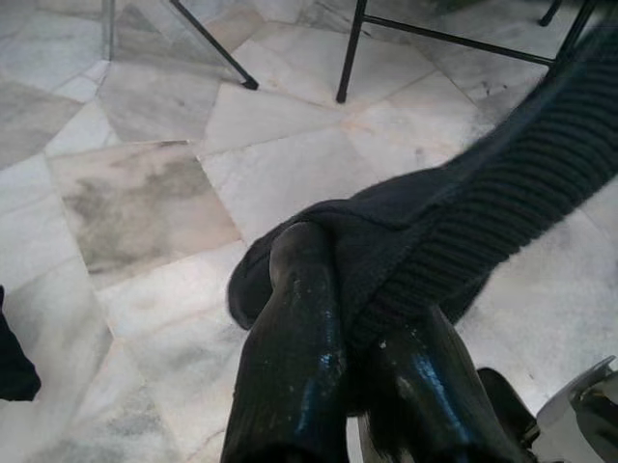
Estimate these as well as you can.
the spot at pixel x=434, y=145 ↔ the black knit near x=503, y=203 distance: 856 millimeters.
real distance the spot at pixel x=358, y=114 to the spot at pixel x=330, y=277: 889 millimeters.
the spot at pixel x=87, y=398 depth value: 686 millimeters.
